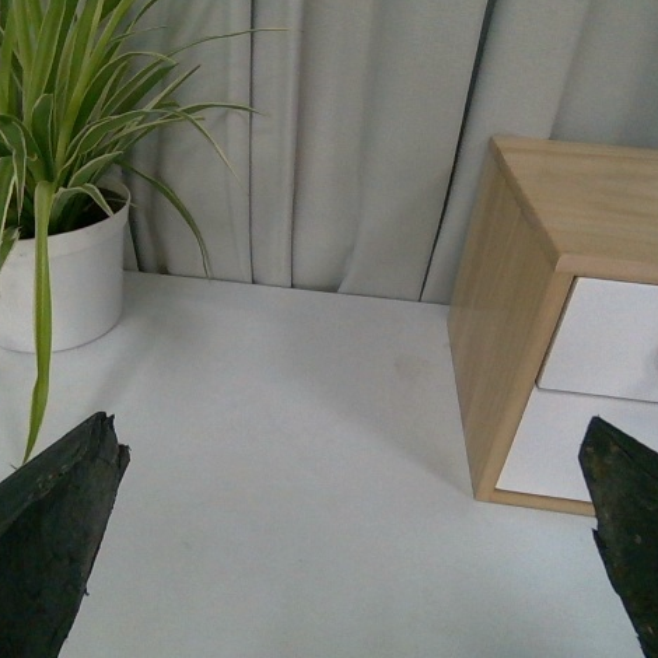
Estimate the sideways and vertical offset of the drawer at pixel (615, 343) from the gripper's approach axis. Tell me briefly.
You'd move 17.7 centimeters to the right and 10.1 centimeters down.
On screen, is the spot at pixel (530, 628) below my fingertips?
Yes.
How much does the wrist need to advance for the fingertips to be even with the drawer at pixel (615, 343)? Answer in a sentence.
Along the gripper's pointing direction, the drawer at pixel (615, 343) lies ahead of the fingertips by 19.5 centimeters.
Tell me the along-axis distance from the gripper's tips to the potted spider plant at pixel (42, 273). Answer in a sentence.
Along the tool axis, the potted spider plant at pixel (42, 273) sits beyond the tool tip by 27.7 centimeters.
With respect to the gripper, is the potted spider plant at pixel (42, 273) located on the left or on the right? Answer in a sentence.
To grasp the potted spider plant at pixel (42, 273), the jaws have to slide left.
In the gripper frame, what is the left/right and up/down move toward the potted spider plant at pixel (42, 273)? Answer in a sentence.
Move the gripper 18.4 centimeters to the left and 9.3 centimeters down.
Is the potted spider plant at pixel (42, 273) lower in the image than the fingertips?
No.
